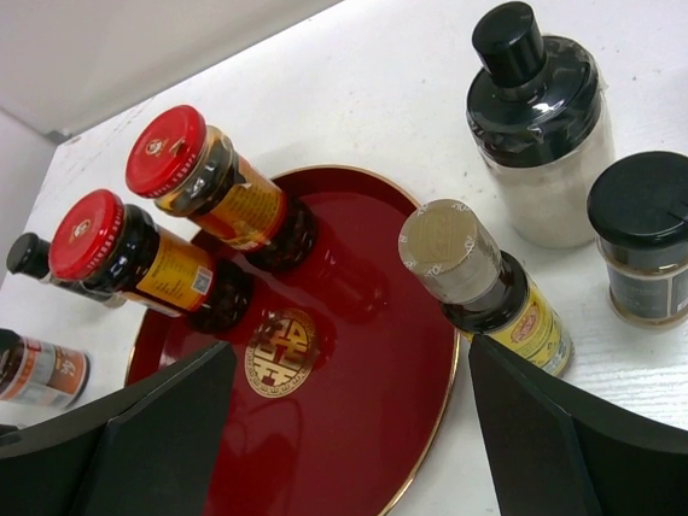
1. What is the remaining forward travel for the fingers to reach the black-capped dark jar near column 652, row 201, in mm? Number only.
52
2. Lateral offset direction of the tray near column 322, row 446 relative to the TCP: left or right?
left
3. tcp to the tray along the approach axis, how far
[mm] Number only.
41
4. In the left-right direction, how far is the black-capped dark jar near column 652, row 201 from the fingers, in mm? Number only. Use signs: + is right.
109
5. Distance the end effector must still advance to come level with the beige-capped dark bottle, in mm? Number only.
26
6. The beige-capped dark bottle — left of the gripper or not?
Nope
